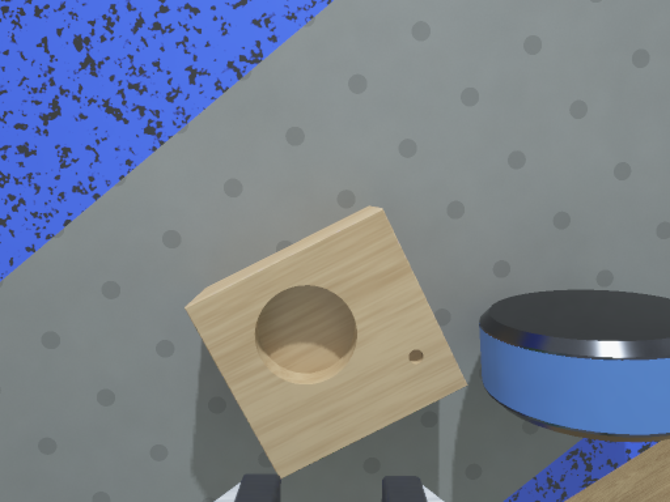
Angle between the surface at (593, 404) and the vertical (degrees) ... 59°
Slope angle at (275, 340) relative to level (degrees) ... 0°
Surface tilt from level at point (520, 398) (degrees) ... 64°
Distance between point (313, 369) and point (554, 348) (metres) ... 0.095 m
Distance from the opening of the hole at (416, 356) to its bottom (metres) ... 0.003 m
